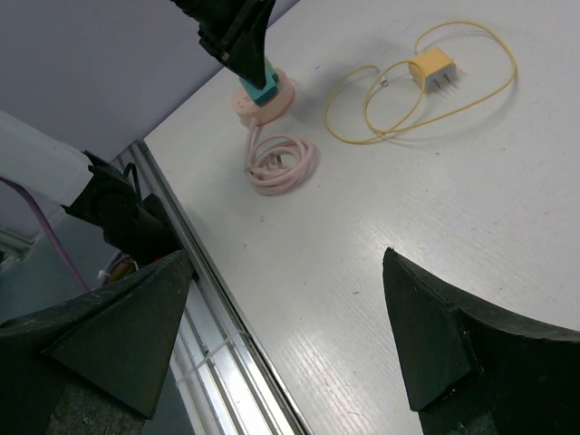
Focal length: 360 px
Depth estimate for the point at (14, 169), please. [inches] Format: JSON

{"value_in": 13.7}

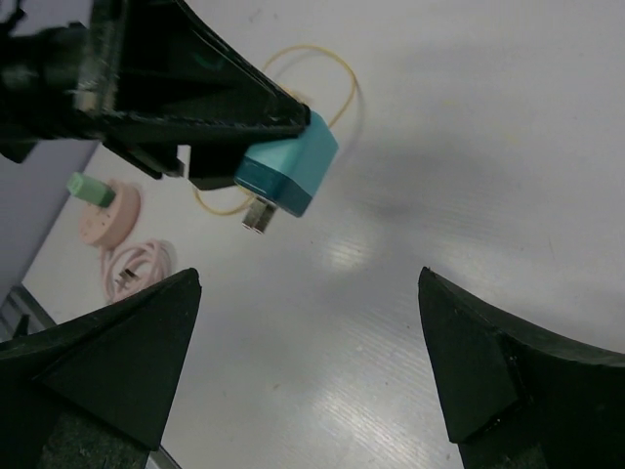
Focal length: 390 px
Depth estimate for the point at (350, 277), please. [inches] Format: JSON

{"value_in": 13.0}

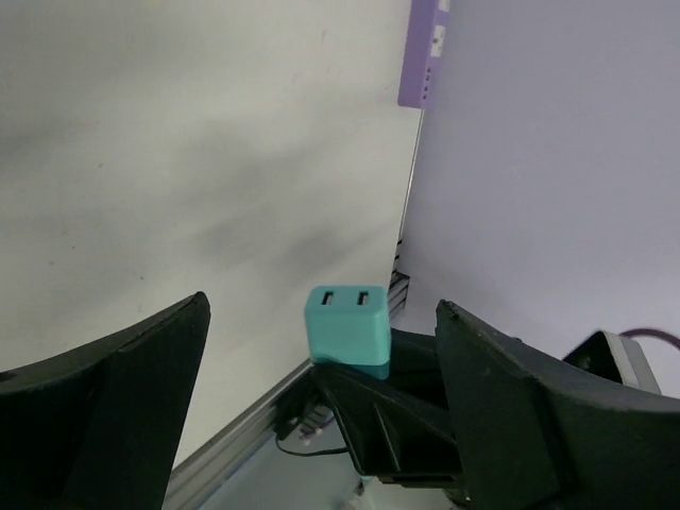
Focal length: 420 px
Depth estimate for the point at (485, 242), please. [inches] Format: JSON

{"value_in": 27.3}

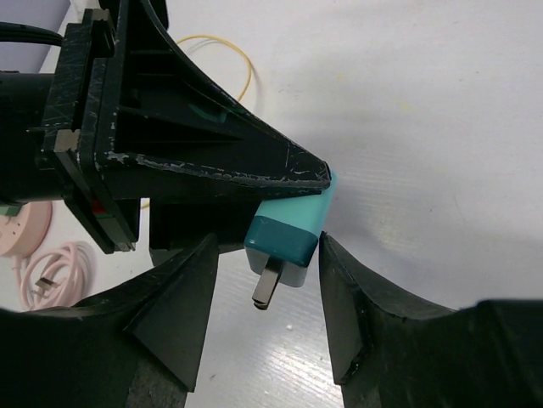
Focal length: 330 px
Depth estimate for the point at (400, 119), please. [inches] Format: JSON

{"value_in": 10.9}

